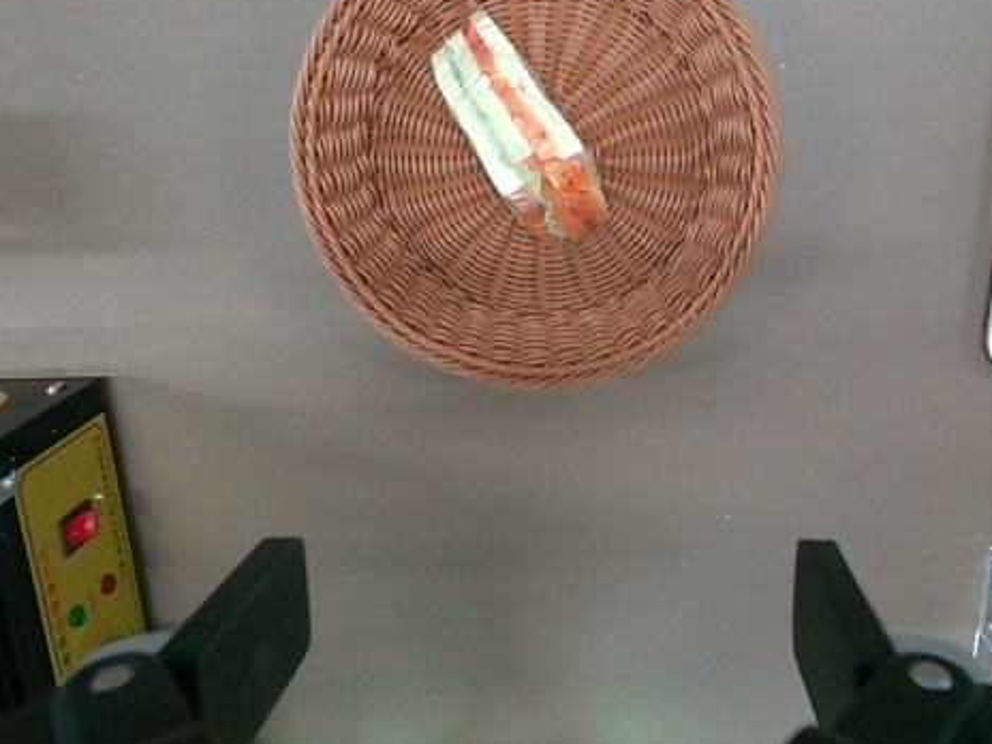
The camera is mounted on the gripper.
**Question:** How far does the hand have to reach forward to get level with the basket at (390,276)?
(A) 0.707 meters
(B) 0.379 meters
**Answer:** (B) 0.379 meters

**Question:** Give the sideways, vertical and forward/back distances from the fingertips to the sandwich.
(A) 0.040 meters left; 0.089 meters down; 0.296 meters forward
(B) 0.040 meters left; 0.089 meters up; 0.296 meters forward
(C) 0.040 meters right; 0.089 meters down; 0.296 meters forward
(D) 0.040 meters right; 0.089 meters up; 0.296 meters forward
**Answer:** (B) 0.040 meters left; 0.089 meters up; 0.296 meters forward

**Question:** so is the basket left of the tool tip or what
(A) No
(B) Yes
**Answer:** (B) Yes

